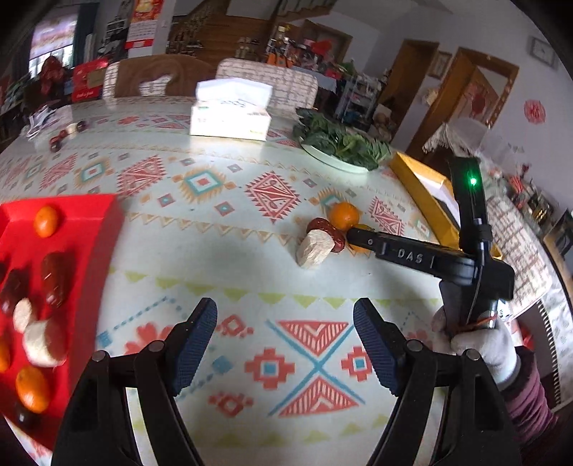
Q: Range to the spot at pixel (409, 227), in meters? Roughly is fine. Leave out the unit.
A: 0.34
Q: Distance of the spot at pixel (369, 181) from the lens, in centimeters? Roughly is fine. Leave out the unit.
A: 40
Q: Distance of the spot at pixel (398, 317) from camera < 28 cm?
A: Yep
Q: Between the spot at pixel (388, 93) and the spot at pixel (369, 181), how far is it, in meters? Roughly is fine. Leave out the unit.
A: 3.79
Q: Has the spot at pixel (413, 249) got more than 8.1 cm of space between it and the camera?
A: Yep
